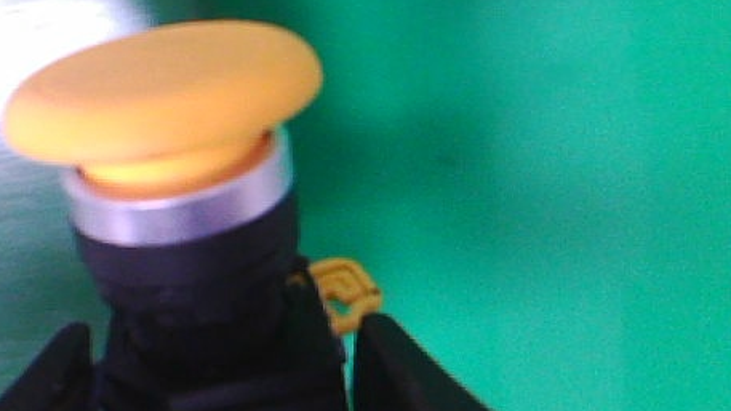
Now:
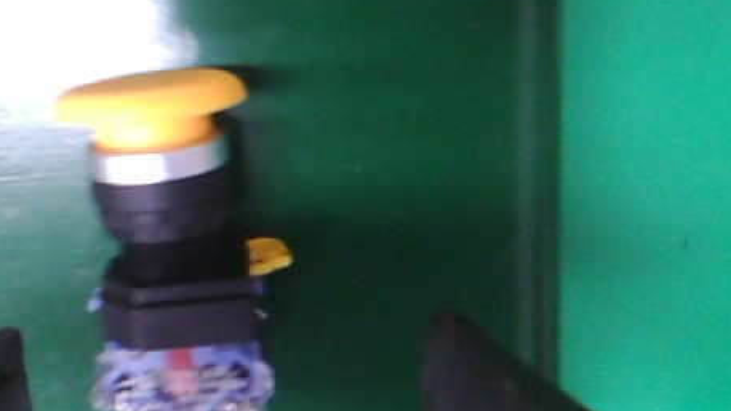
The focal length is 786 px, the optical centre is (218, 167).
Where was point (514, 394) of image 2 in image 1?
on the gripper
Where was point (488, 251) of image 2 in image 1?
hidden
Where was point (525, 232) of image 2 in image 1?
hidden
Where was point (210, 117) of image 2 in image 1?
moved
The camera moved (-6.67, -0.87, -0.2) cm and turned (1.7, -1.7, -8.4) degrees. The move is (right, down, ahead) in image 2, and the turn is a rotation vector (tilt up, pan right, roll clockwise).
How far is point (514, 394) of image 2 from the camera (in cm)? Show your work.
Same point in image 1: it moves with the camera, so can't triangulate
Depth ≈ 8.9 cm
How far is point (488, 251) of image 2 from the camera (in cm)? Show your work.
Same point in image 1: hidden, so can't triangulate
Depth ≈ 18.5 cm
